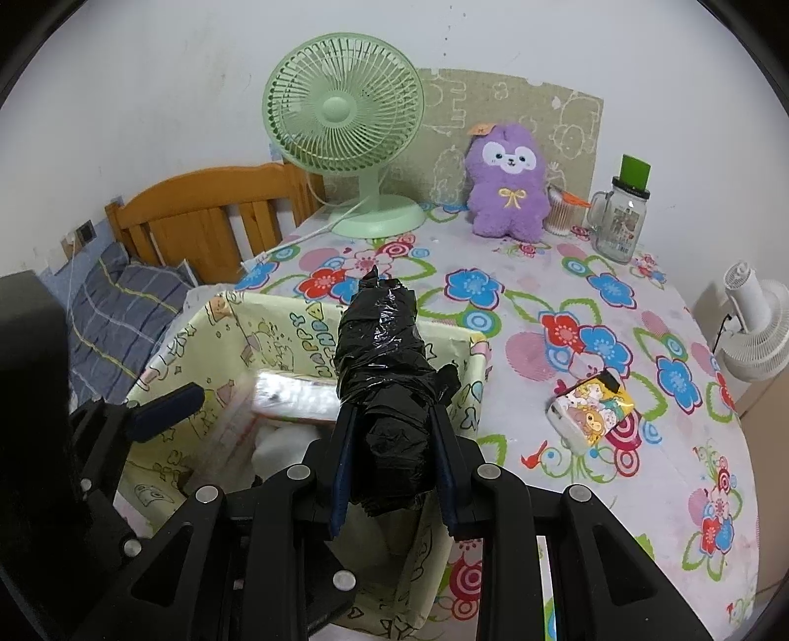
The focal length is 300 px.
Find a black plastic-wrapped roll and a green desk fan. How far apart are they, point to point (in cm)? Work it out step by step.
Black plastic-wrapped roll: at (384, 373), depth ≈ 12.3 cm
Green desk fan: at (343, 101), depth ≈ 27.9 cm
Gap in the image plane ≈ 30.2 cm
Depth gap = 27.9 - 12.3 = 15.6 cm
Distance = sqrt(gap in the image plane^2 + depth gap^2) = sqrt(30.2^2 + 15.6^2) = 34.0 cm
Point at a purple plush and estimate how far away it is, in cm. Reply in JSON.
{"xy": [505, 163], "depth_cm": 39.8}
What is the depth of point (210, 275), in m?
0.810
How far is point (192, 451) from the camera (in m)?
0.180
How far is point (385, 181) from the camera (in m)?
0.566
